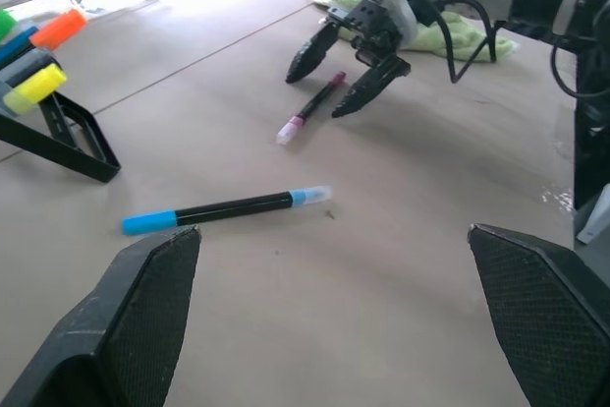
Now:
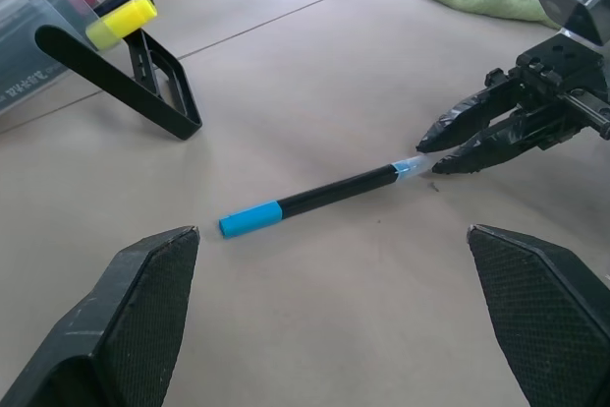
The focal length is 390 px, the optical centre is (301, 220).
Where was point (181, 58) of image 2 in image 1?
[96, 113]
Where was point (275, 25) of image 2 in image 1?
[184, 71]
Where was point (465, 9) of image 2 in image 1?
hidden
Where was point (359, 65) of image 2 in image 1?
[260, 105]
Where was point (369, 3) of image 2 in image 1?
[273, 43]
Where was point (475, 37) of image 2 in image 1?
hidden
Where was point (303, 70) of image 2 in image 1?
[208, 114]
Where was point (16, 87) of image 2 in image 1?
out of view
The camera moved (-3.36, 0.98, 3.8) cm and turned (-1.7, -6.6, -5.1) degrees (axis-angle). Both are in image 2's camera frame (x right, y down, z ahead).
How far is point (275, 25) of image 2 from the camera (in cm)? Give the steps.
In image 1: (184, 71)
Lens distortion: small
With the camera's turn undone = (184, 71) rotated by (1.7, 6.6, 5.1) degrees = (244, 54)
Shift in x = 244 − 275 = -31 px
Pixels from centre = 244 − 301 = -57 px
Depth = (focal length × move right − pixels from centre × move ahead) / shift = (390 × (-3.36) − (-57) × 3.8) / (-31) = (-1310.4 − (-216.6)) / (-31) = -1093.8 / (-31) = 35.3 cm
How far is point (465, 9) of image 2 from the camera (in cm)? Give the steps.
In image 1: hidden, so can't triangulate
Depth ≈ 42.6 cm
